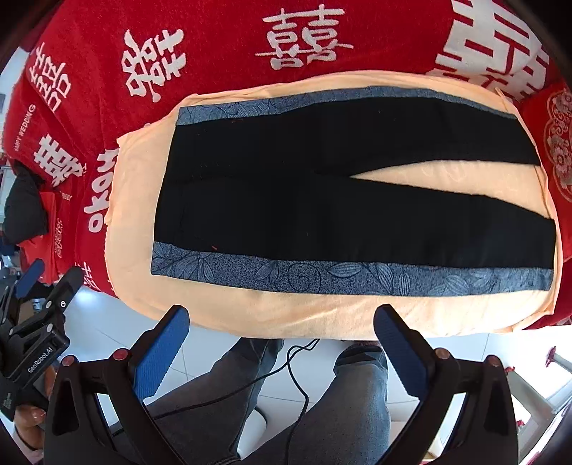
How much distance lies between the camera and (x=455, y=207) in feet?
0.82

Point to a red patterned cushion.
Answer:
(558, 143)

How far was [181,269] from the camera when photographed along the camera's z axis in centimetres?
33.8

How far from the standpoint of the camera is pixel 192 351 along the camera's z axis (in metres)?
0.91

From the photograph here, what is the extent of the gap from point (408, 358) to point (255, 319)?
30.0 centimetres

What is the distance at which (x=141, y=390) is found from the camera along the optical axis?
0.06 meters

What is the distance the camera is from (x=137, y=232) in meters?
0.42

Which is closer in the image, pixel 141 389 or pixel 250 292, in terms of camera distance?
pixel 141 389

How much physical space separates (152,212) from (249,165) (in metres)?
0.25

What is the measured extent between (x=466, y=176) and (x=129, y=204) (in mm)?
699

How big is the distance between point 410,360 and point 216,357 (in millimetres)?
1015

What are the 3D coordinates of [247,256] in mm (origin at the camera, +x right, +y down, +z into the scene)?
(-52, 22, 322)

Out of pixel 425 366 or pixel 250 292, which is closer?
pixel 425 366

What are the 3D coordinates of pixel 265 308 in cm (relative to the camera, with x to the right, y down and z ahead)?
(-2.9, 10.8, 34.4)

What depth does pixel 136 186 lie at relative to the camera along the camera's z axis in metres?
0.44

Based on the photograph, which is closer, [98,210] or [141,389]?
[141,389]

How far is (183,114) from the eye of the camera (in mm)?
376

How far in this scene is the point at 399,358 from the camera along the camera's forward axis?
85 millimetres

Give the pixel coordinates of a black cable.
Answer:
(297, 384)
